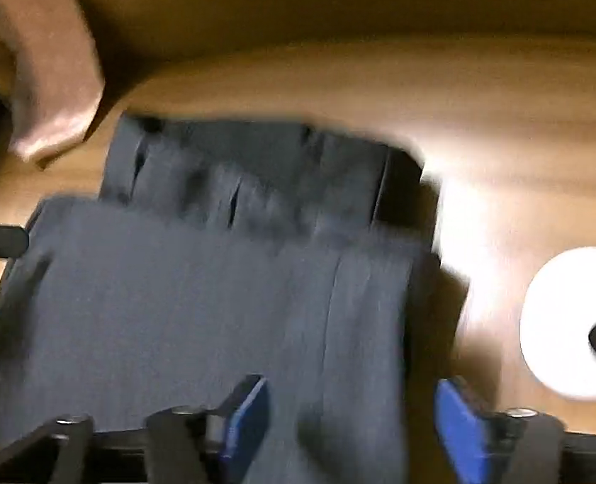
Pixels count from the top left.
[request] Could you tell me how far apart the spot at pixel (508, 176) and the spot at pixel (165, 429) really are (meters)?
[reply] 0.188 metres
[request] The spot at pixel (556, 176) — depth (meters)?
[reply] 0.208 metres
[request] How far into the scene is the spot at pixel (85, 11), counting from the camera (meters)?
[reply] 0.353 metres
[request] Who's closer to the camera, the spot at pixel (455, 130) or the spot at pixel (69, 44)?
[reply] the spot at pixel (455, 130)
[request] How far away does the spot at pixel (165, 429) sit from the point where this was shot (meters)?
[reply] 0.086 metres
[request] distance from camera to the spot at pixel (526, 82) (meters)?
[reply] 0.231 metres
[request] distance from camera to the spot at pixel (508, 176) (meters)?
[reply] 0.220 metres
